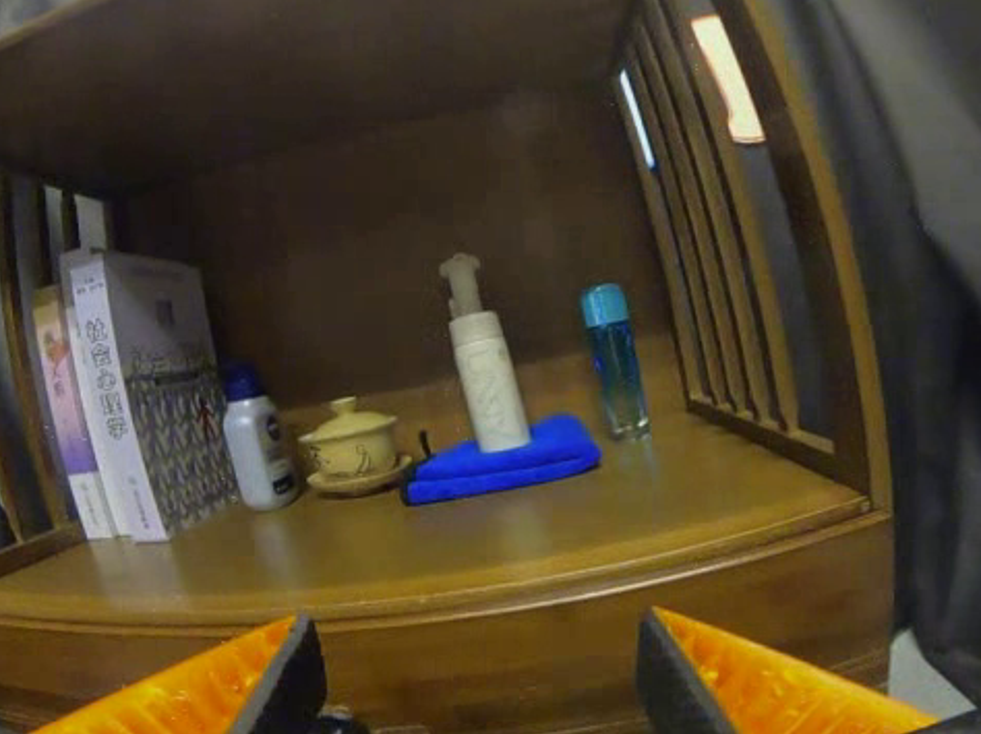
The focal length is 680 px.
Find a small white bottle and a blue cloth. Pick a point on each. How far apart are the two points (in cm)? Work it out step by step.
Small white bottle: pixel (485, 367), depth ≈ 55.8 cm
Blue cloth: pixel (559, 455), depth ≈ 46.8 cm
Offset in the image plane ≈ 8.5 cm
Depth offset = 55.8 - 46.8 = 9.0 cm
Total distance = √(offset in the image plane² + depth offset²) = √(8.5² + 9.0²) = 12.4 cm
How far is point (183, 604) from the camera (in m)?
0.311
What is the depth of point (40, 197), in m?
0.522
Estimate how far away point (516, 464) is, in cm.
46.8
